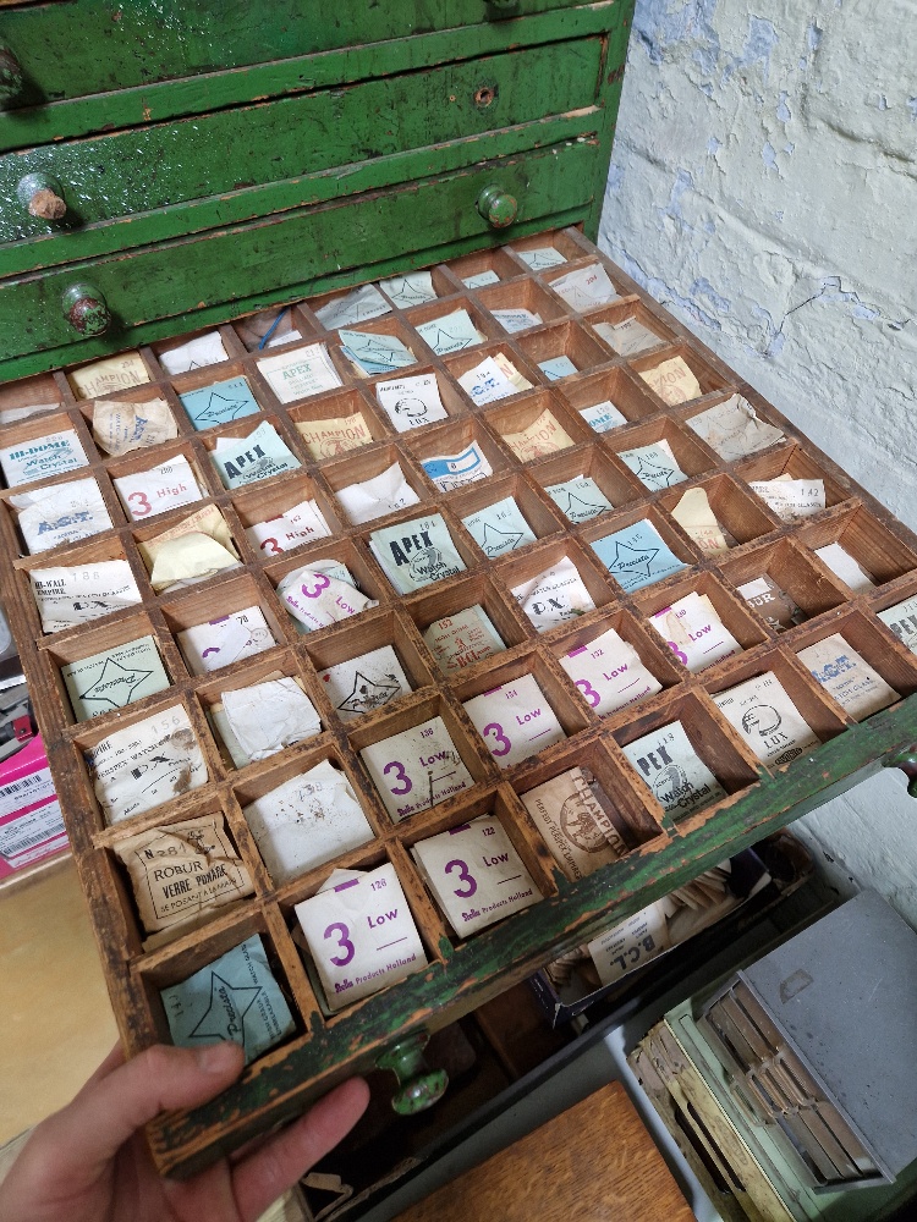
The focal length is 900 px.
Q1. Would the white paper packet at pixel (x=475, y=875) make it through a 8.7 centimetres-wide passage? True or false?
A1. True

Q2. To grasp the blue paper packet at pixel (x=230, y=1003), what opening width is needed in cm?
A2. 4.0 centimetres

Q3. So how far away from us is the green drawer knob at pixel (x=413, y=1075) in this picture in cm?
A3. 30.4 centimetres

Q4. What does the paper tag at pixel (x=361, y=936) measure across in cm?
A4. 4.3 centimetres

